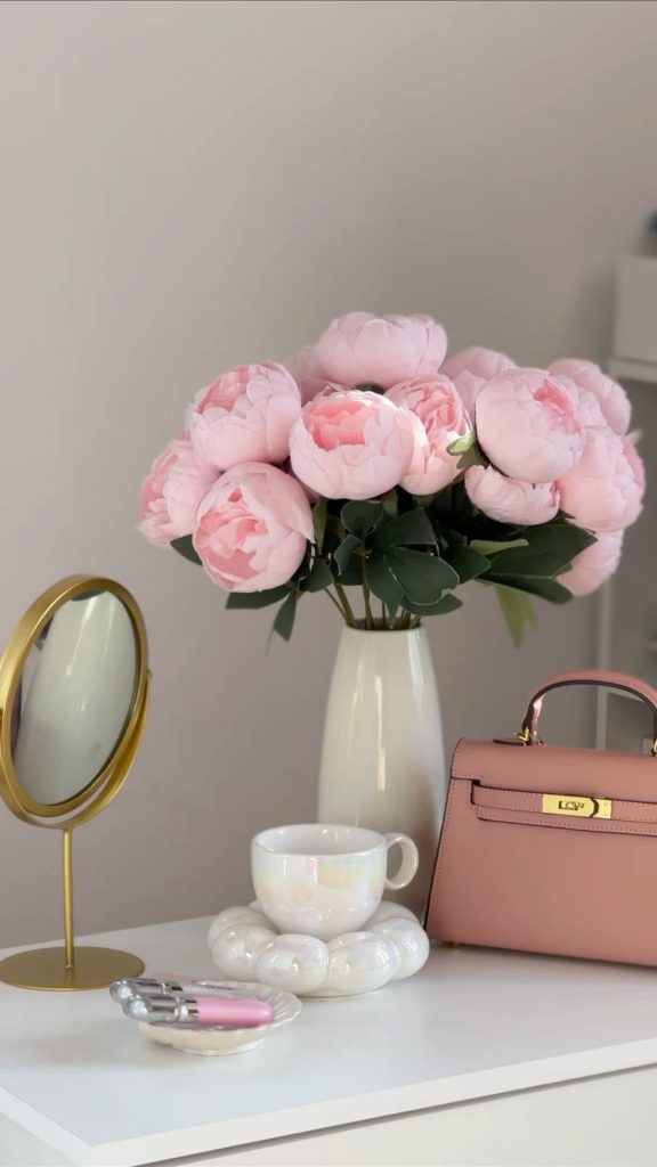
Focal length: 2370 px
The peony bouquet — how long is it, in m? Roughly 0.35 m.
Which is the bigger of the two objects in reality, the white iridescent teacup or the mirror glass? The mirror glass.
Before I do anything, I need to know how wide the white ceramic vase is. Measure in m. Roughly 0.09 m.
